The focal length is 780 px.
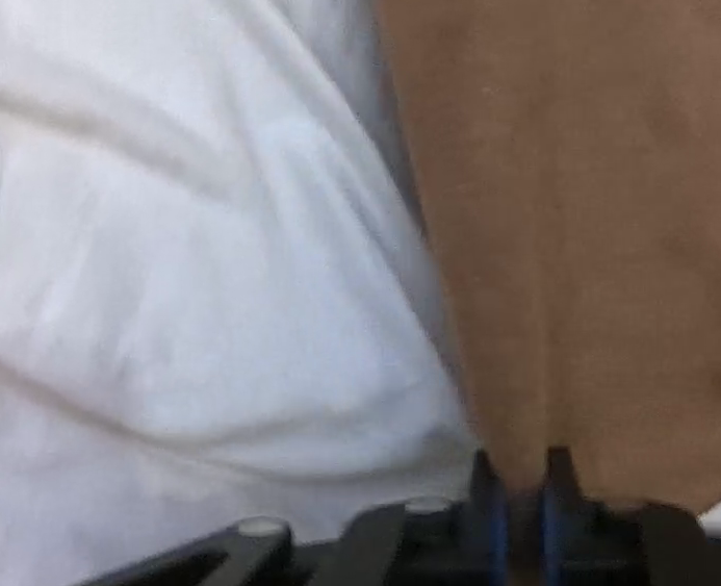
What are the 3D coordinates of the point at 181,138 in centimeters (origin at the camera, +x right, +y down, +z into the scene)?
(-4.1, -3.4, 16.7)

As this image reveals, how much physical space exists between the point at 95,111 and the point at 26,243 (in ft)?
0.102

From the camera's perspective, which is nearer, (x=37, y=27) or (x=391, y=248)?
(x=37, y=27)

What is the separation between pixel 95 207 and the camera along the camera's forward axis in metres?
0.158

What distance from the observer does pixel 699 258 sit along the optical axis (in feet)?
0.741

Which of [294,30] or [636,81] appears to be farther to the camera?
[636,81]

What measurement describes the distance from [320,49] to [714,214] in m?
0.137

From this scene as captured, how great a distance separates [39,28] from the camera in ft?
0.489

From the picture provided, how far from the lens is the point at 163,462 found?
16.4 centimetres

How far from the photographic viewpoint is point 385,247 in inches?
7.63

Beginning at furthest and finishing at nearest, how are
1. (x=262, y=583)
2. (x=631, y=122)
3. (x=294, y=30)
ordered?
(x=631, y=122) > (x=294, y=30) > (x=262, y=583)

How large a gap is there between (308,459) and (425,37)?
0.104 metres

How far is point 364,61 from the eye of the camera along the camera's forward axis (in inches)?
7.51

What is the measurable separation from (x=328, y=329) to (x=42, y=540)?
84 millimetres

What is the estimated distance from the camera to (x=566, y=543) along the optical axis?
0.100 metres

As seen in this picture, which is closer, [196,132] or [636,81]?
[196,132]

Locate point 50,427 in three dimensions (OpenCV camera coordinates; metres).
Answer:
(-0.067, 0.028, 0.153)

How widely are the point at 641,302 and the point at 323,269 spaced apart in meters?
0.099

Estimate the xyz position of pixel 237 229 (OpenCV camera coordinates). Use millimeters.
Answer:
(-28, -14, 174)

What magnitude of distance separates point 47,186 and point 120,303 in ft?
0.097

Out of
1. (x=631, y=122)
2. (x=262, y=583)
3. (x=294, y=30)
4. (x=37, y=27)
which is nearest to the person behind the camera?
(x=262, y=583)

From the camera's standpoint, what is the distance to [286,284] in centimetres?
18.0

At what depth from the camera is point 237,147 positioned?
17.4 centimetres
